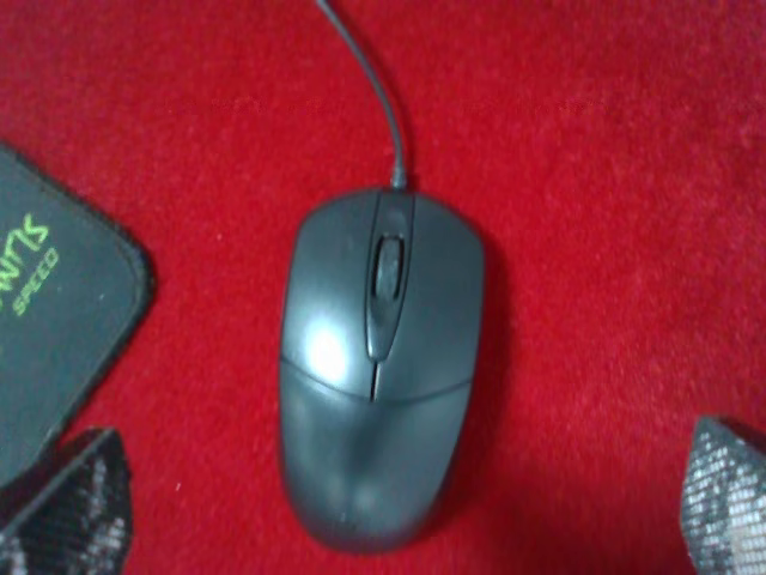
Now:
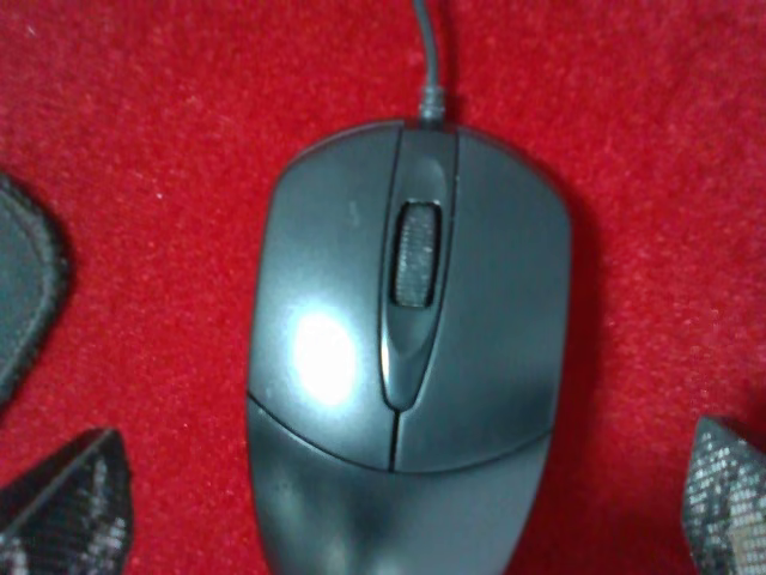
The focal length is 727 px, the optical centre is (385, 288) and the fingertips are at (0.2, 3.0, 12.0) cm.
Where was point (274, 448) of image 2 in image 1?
[296, 391]
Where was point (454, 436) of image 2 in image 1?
[411, 377]
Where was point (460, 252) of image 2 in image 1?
[415, 266]
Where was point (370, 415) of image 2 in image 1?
[359, 364]
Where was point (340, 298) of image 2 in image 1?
[341, 293]
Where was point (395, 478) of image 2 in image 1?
[374, 406]
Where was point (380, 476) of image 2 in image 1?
[364, 405]
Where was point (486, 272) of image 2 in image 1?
[431, 278]
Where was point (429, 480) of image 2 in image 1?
[395, 408]
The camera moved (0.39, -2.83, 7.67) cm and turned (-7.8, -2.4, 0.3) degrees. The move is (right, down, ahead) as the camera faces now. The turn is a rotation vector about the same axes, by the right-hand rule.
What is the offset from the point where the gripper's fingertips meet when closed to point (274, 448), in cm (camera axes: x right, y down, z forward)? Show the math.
Match in image 1: (296, 391)
Lens distortion: small
With the camera's turn undone = (296, 391) rotated by (7.8, 2.4, -0.3) degrees = (328, 291)
Shift in y = 291 − 448 = -157 px
Pixels from centre = 291 − 288 = 3 px
Depth = (focal length × move down − pixels from centre × move ahead) ÷ shift = (727 × (-2.83) − 3 × 7.67) ÷ (-157) = (-2057.41 − 23.01) ÷ (-157) = -2080.42 ÷ (-157) = 13.3 cm
Right of the camera = (x − centre x) × depth ÷ focal length = (274 − 385) × 13.3 ÷ 727 = -2.0 cm
Down from the camera = (y − centre y) × depth ÷ focal length = (448 − 288) × 13.3 ÷ 727 = 2.9 cm
From the fingertips = (right, down, depth) − fingertips = (-2.0, 2.9, 13.3) − (0.2, 3.0, 12.0) = (-2.2, -0.1, 1.3) cm
Between the fingers? maybe
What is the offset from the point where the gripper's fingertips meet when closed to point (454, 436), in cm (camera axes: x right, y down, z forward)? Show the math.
Match in image 1: (411, 377)
Lens distortion: small
With the camera's turn undone = (411, 377) rotated by (7.8, 2.4, -0.3) degrees = (442, 277)
Shift in y = 277 − 436 = -159 px
Pixels from centre = 277 − 288 = -11 px
Depth = (focal length × move down − pixels from centre × move ahead) ÷ shift = (727 × (-2.83) − (-11) × 7.67) ÷ (-159) = (-2057.41 − (-84.37)) ÷ (-159) = -1973.04 ÷ (-159) = 12.4 cm
Right of the camera = (x − centre x) × depth ÷ focal length = (454 − 385) × 12.4 ÷ 727 = 1.2 cm
Down from the camera = (y − centre y) × depth ÷ focal length = (436 − 288) × 12.4 ÷ 727 = 2.5 cm
From the fingertips = (right, down, depth) − fingertips = (1.2, 2.5, 12.4) − (0.2, 3.0, 12.0) = (1.0, -0.5, 0.4) cm
Between the fingers? maybe
